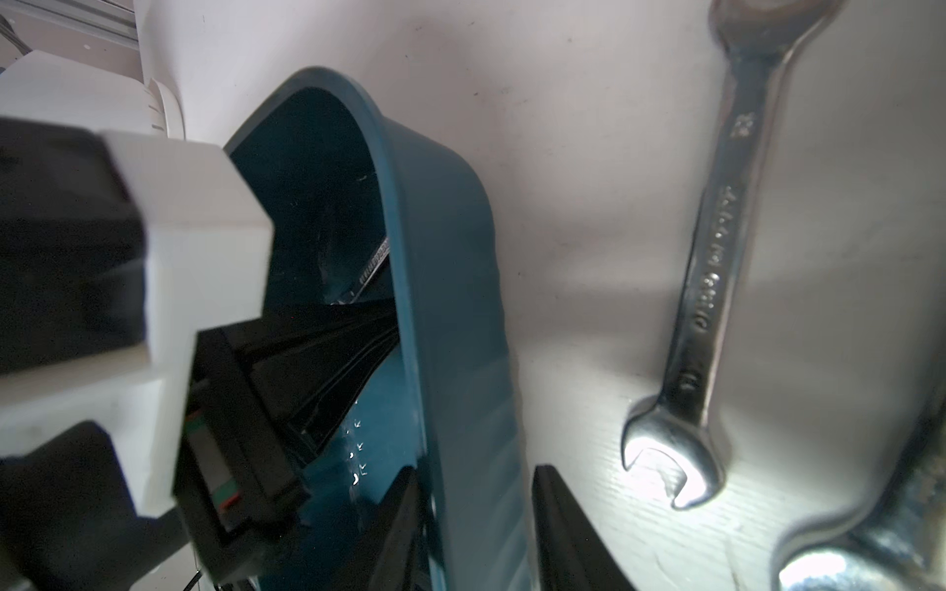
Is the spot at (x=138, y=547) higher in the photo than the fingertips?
No.
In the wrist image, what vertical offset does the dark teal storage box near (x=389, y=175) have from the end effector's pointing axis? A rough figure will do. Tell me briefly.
7 centimeters up in the tool frame.
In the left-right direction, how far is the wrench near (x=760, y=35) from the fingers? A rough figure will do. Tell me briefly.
About 7 centimeters to the right, I think.
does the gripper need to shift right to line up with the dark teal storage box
no
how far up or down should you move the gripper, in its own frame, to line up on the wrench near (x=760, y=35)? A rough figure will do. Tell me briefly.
About 11 centimeters up.
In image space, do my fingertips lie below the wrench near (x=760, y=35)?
Yes.
